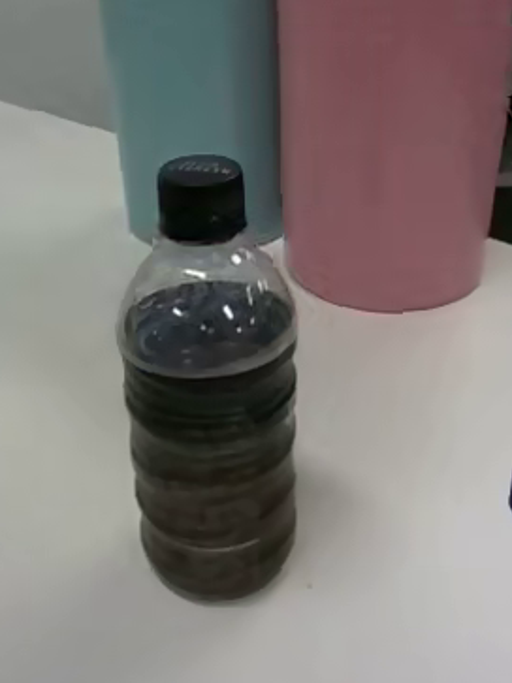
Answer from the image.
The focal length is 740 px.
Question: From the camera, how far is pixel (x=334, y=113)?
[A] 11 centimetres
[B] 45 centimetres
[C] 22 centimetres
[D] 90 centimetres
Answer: B

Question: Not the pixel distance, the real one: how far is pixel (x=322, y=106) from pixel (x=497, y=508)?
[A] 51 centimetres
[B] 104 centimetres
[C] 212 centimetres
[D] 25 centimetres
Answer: D

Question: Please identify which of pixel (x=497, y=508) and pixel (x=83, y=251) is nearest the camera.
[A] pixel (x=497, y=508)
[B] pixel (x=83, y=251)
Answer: A

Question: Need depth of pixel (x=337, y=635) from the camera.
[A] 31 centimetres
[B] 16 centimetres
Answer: A

